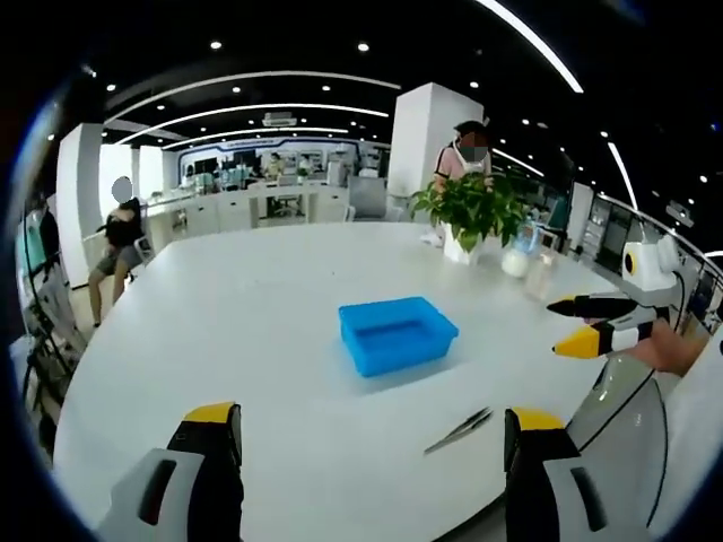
What's the range from the camera to the surface at <367, 382>?
A: 49 centimeters
B: 75 centimeters
C: 22 centimeters
D: 33 centimeters
D
What's the depth of the surface at <305, 443> in this frame?
A: 11 centimeters
B: 23 centimeters
B
Work out how far the surface at <293, 120> is from the camera's viewpoint.
A: 2277 centimeters
B: 681 centimeters
C: 1245 centimeters
D: 372 centimeters
D
What's the distance to the surface at <360, 494> from the camera position?
A: 18 centimeters
B: 11 centimeters
C: 6 centimeters
D: 4 centimeters
A
